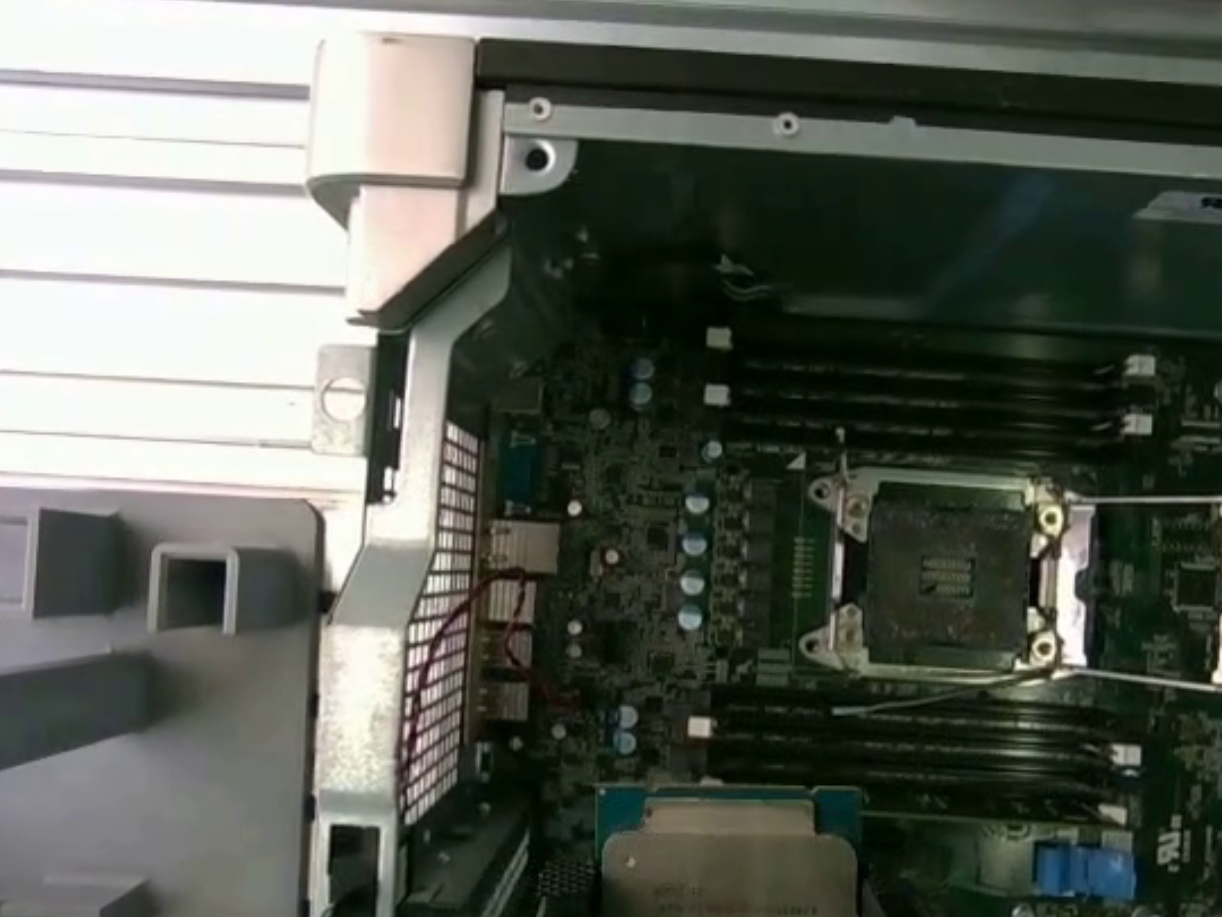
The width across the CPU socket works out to nine centimetres.
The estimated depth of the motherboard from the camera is thirty-two centimetres.
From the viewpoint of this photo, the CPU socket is thirty-two centimetres away.
